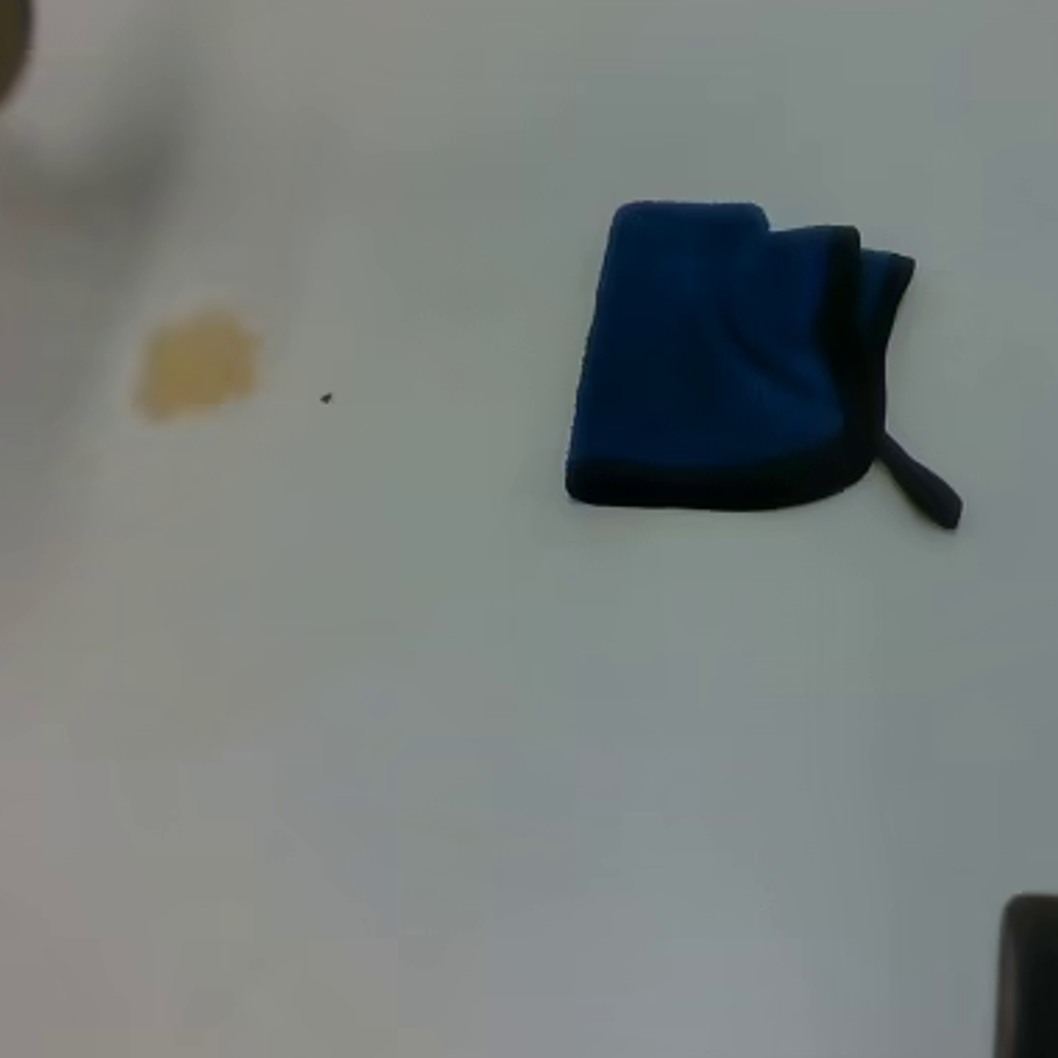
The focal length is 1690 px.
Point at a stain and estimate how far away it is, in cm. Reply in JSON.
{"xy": [199, 368], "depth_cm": 59.9}
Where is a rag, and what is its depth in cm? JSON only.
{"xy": [722, 357], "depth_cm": 57.7}
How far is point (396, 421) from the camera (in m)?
0.583
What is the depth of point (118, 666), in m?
0.535
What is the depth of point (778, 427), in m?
0.562
